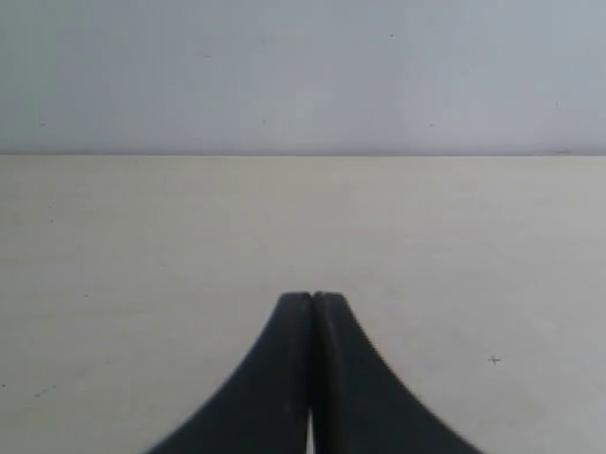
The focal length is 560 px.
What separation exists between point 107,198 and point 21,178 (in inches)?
3.82

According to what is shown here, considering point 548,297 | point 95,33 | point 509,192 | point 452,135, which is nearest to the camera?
point 548,297

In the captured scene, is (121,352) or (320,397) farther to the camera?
(121,352)

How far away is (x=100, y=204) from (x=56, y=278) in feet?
0.403

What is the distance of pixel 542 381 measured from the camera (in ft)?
1.432

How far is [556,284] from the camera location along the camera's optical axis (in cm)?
55.6

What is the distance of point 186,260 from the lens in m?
0.506

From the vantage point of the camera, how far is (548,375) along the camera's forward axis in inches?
17.41

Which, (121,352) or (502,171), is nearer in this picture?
(121,352)

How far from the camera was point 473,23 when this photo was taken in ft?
2.388

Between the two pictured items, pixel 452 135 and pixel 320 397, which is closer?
pixel 320 397

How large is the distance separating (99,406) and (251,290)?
0.155m

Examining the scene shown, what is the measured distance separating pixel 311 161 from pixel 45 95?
1.049ft

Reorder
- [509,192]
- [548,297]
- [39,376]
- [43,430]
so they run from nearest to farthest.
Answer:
[43,430], [39,376], [548,297], [509,192]

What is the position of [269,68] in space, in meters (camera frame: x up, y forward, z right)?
(0.194, 0.676, -0.041)

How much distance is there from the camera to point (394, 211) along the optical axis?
2.100 ft

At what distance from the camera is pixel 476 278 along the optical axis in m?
0.547

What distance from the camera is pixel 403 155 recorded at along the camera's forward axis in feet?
2.656

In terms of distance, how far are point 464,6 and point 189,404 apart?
59.1 centimetres

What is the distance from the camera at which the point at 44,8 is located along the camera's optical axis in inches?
22.46

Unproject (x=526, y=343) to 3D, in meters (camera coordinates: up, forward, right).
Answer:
(-0.095, 0.471, 0.183)

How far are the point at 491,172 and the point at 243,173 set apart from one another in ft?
1.159

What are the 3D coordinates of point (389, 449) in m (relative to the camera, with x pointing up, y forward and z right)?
(-0.025, 0.067, 0.010)
